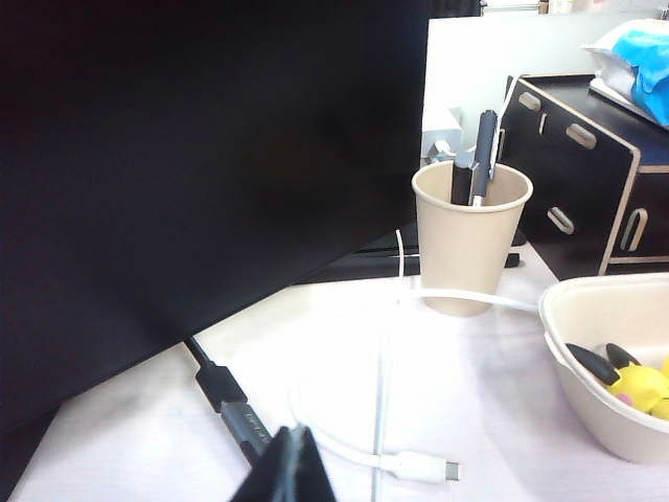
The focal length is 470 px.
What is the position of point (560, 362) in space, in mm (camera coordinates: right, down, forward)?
(109, 55, 240)

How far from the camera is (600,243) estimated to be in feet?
1.02

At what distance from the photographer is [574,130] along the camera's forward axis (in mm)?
327

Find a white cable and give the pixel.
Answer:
(376, 460)

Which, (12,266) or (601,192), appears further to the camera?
(601,192)

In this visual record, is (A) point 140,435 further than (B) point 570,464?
Yes

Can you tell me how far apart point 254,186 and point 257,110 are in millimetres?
38

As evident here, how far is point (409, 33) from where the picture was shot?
269 mm

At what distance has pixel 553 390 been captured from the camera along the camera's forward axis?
0.913 feet

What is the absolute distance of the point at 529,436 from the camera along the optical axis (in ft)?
0.83

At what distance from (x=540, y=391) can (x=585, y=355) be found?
39 millimetres

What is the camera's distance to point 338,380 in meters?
0.29

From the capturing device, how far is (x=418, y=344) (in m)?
0.31

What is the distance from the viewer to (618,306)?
0.29 metres

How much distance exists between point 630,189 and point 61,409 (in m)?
0.36

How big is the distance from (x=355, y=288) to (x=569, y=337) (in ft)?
0.49

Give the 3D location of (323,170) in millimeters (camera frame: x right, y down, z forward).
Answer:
(-11, -46, 269)

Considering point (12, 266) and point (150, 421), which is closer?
point (12, 266)
